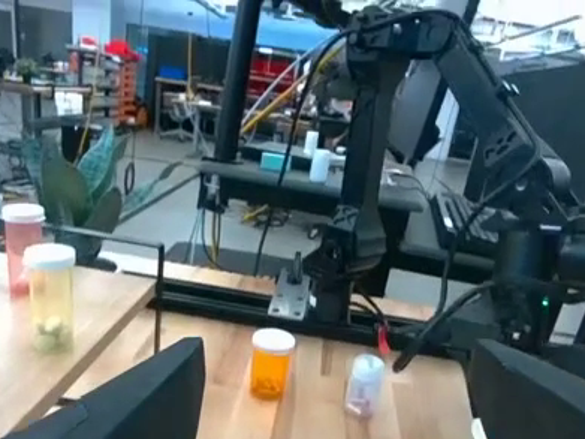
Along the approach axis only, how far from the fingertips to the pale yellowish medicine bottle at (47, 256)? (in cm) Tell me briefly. Roughly 16.2 centimeters ahead of the tips.
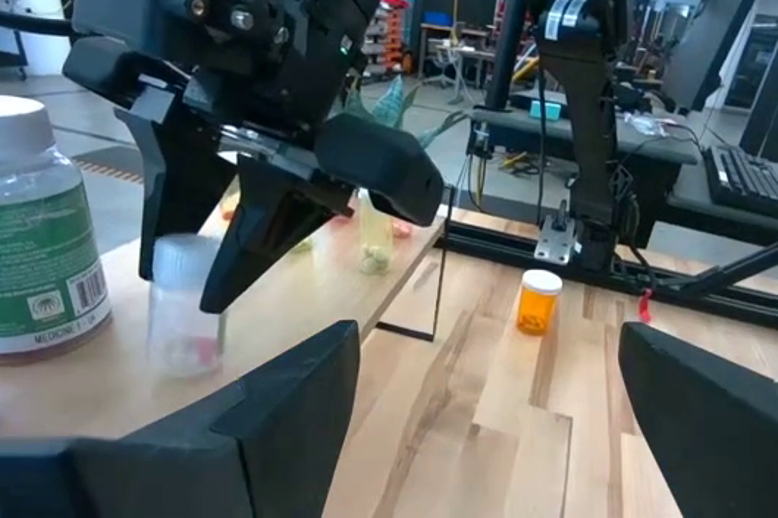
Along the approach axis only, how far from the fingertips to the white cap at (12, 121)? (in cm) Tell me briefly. Roughly 10.6 centimeters ahead of the tips.
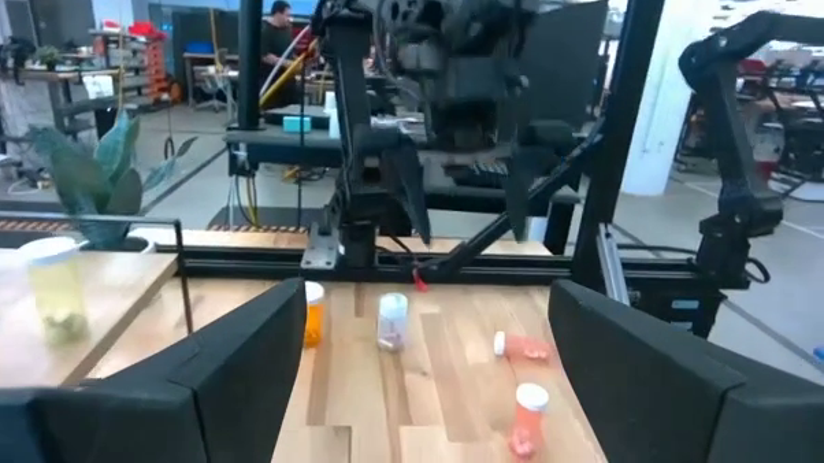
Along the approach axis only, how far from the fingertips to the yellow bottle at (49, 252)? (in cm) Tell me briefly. Roughly 13.0 centimeters ahead of the tips.
